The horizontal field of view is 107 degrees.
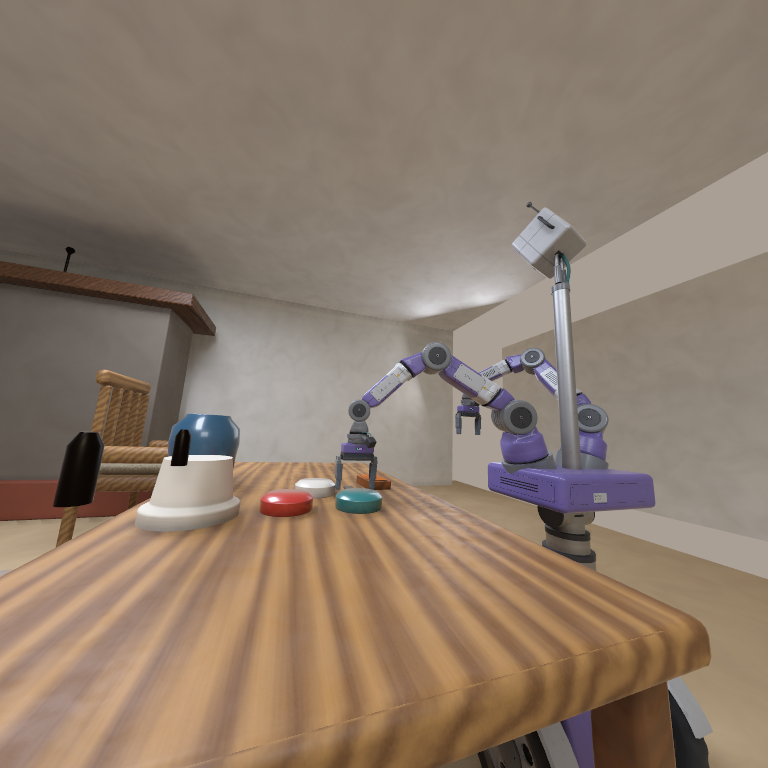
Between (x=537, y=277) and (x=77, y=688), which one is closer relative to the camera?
(x=77, y=688)

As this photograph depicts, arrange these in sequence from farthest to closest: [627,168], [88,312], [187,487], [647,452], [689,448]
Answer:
[647,452] → [689,448] → [88,312] → [627,168] → [187,487]

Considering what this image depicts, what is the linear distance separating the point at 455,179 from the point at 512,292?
2315 mm

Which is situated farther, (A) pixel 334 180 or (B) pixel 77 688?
(A) pixel 334 180

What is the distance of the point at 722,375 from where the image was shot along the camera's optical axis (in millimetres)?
3446

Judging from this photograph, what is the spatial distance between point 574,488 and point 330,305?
4833mm

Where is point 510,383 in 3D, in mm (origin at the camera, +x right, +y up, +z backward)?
(3043, 12, -6749)

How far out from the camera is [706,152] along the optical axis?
2108 millimetres

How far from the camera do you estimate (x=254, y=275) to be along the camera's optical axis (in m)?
4.14

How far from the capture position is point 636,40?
5.048ft

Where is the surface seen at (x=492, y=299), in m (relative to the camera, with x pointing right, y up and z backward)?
(1.750, 1.363, -4.527)

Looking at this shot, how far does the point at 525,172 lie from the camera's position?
2334mm

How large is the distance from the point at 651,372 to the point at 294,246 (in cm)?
529.8

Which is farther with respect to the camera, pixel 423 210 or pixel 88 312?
pixel 88 312

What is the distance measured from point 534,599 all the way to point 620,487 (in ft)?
2.16

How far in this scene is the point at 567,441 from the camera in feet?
2.95

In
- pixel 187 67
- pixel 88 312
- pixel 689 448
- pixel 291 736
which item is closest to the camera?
pixel 291 736

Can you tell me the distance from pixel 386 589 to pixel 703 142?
3.50m

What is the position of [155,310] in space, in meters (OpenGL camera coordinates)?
(-2.669, 0.859, -3.278)

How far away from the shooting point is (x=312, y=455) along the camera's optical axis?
471.1 cm

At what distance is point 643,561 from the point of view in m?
2.35

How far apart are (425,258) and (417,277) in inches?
17.75

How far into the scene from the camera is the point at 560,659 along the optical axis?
10.05 inches
